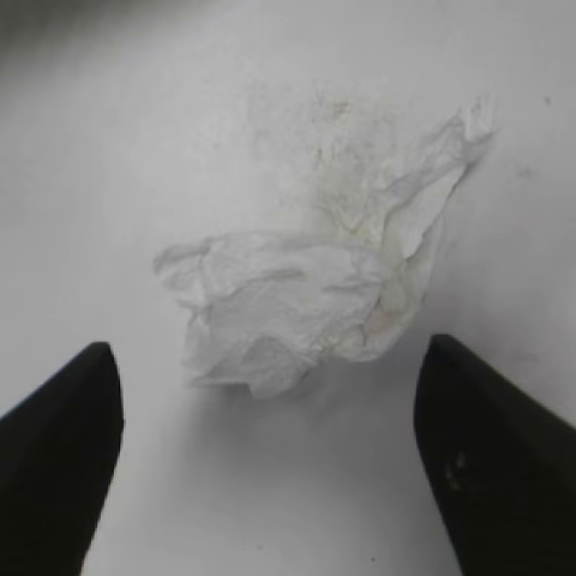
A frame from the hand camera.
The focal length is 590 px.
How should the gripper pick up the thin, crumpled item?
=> Pinch it gently to avoid tearing
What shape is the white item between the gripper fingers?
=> Irregular and crumpled
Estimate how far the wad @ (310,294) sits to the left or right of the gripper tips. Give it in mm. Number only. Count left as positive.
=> -13
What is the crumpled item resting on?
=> A pale, flat surface
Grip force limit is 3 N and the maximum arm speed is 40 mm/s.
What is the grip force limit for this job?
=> 3 N
